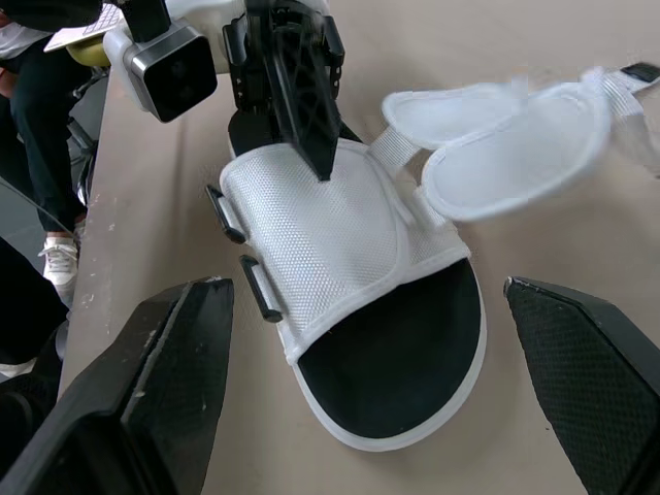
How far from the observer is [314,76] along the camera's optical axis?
0.167 metres

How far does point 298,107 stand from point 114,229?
0.634 ft

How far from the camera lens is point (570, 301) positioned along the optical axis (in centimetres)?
7.7

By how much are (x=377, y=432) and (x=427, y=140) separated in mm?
130

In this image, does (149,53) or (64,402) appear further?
(149,53)

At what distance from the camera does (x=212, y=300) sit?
0.085 meters

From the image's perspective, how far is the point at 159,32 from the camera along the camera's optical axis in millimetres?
182

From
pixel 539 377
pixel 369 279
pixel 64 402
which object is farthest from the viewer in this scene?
pixel 369 279

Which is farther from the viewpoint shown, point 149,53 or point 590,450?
point 149,53

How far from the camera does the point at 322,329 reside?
0.505 ft

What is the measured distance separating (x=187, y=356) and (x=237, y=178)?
134 millimetres

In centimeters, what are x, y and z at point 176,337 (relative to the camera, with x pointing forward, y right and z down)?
(6.7, -2.6, 1.5)

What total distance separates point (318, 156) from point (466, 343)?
99 millimetres

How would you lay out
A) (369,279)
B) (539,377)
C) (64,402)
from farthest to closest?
(369,279)
(539,377)
(64,402)

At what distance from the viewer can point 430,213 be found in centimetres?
19.2

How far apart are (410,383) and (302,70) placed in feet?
0.446

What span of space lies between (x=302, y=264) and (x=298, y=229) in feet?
0.053

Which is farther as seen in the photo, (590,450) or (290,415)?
(290,415)

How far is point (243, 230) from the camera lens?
18.1cm

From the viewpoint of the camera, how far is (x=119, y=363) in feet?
0.200

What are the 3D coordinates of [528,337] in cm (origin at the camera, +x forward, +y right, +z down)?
(9.2, 4.6, 2.1)

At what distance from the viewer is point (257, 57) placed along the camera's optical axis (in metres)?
0.183

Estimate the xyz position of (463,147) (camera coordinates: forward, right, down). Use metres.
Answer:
(0.177, 0.059, -0.044)
